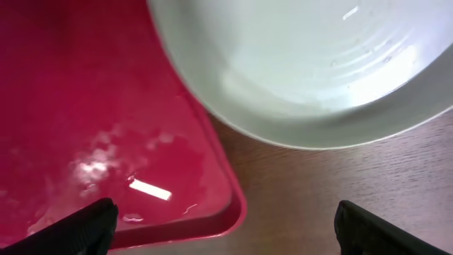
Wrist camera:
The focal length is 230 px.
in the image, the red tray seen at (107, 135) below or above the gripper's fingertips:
above
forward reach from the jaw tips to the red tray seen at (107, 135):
10.8cm
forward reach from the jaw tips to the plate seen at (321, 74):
8.4cm
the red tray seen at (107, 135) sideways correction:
10.3cm to the left
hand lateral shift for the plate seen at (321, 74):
6.5cm to the right
